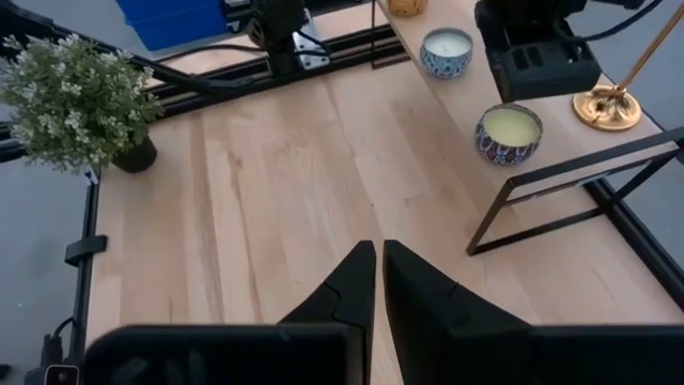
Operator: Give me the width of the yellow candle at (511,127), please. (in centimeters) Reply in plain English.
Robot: Maybe 5.3 centimetres.
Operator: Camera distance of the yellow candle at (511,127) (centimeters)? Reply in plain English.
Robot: Close to 34.5 centimetres.
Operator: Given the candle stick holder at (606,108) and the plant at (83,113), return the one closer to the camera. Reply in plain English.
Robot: Closer: the candle stick holder
